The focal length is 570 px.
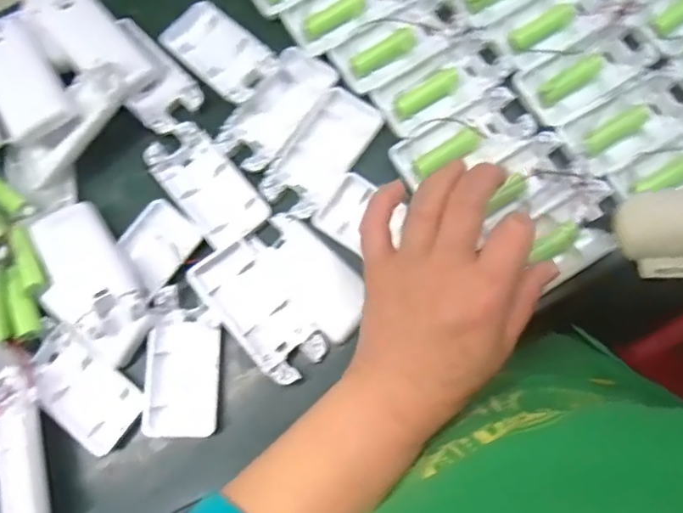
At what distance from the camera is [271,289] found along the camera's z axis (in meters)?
0.38

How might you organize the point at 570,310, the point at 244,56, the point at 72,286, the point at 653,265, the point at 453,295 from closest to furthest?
the point at 453,295 < the point at 653,265 < the point at 72,286 < the point at 244,56 < the point at 570,310

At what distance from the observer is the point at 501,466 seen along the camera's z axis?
25.2cm

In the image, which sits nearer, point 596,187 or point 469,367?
point 469,367

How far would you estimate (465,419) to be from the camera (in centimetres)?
33.5

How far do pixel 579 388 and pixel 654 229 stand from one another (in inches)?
4.08

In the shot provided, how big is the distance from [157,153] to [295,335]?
0.16 metres

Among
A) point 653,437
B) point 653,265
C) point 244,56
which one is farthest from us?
point 244,56

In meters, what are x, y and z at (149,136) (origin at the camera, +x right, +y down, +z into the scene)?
(-0.140, -0.087, 0.408)

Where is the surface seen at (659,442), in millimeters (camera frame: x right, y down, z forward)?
(128, 75, 235)

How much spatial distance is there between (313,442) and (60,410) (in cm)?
18.0

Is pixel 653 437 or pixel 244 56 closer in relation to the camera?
pixel 653 437

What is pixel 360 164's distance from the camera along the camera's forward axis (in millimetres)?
413

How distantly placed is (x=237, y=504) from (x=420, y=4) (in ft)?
1.18

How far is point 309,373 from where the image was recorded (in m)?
0.38

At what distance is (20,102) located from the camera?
0.38 m

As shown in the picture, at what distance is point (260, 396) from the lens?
37.3 cm

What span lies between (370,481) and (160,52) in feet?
1.07

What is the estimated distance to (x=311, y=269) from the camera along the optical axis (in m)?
0.38

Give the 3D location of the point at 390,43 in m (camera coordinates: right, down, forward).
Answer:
(0.036, -0.155, 0.417)

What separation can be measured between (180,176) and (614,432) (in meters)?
0.31

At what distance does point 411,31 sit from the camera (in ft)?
1.37

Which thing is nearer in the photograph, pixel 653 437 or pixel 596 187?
pixel 653 437
